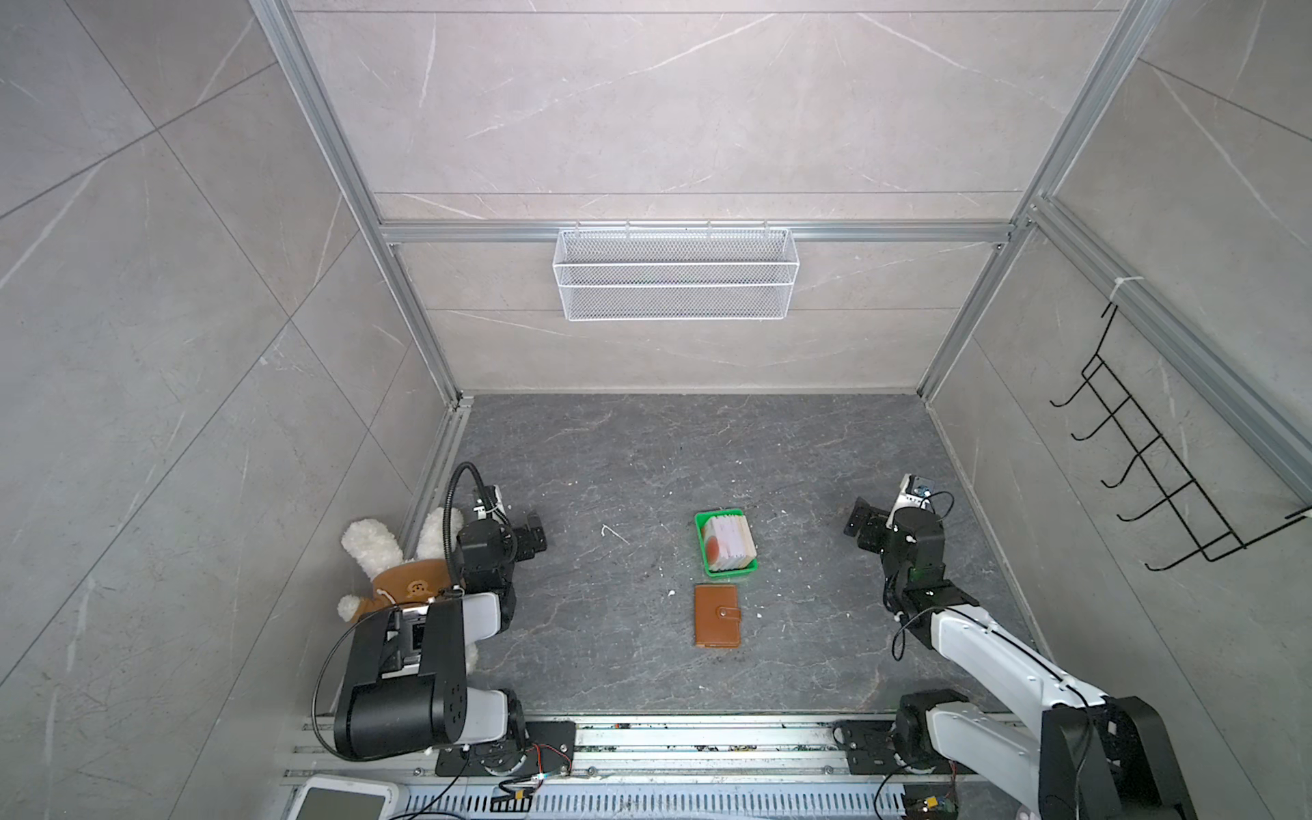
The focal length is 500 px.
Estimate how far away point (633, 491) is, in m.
1.051
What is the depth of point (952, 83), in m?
0.767
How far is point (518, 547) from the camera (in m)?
0.851
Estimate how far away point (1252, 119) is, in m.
0.576
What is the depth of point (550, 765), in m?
0.732
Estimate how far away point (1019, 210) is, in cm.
91.3
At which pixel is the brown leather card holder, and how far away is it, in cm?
(717, 613), 86.4 cm
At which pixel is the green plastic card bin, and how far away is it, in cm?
(700, 518), 96.8 cm
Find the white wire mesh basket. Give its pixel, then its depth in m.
(591, 283), 0.955 m
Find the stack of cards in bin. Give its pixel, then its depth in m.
(728, 540), 0.922 m
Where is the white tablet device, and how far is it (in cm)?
(328, 795), 66.5 cm
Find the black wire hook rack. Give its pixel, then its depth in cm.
(1215, 536), 59.0 cm
